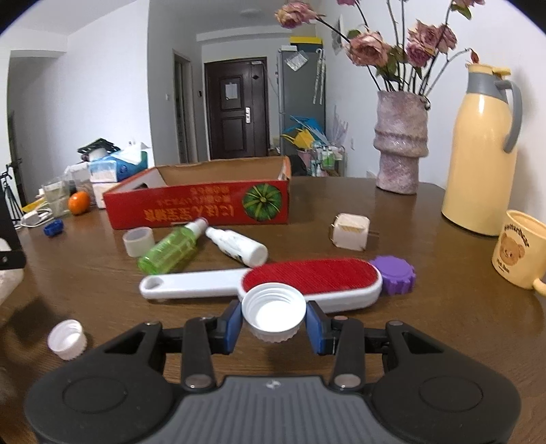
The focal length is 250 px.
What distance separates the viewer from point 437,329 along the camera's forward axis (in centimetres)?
18.8

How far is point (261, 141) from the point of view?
14.878ft

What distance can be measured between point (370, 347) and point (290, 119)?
10.078 feet

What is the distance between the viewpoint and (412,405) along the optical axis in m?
0.043

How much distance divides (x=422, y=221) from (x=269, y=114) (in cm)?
459.8

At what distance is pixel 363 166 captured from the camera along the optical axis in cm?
157.9

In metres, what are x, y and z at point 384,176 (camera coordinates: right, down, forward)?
(0.264, -0.167, 0.552)

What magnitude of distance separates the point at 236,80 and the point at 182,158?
1.929 meters

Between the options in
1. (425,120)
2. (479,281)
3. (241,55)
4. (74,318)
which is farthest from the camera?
(241,55)

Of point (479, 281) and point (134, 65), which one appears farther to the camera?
point (134, 65)

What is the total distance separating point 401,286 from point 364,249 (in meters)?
0.090

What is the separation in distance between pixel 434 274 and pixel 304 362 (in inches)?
7.83

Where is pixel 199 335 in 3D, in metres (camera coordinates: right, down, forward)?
(-0.025, 0.030, 0.081)

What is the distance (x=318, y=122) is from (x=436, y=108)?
2352mm

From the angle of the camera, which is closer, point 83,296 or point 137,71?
point 83,296

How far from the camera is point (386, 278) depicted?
9.28 inches

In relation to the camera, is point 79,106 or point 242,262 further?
point 79,106

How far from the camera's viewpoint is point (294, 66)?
2.451 m

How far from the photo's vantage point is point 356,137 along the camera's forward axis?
167.4 cm

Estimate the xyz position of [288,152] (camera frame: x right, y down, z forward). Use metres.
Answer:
(0.172, -1.168, 3.002)

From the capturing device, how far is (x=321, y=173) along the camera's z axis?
206.0 centimetres

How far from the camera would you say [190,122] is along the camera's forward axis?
364.2cm

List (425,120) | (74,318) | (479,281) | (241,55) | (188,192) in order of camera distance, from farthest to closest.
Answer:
1. (241,55)
2. (425,120)
3. (188,192)
4. (479,281)
5. (74,318)
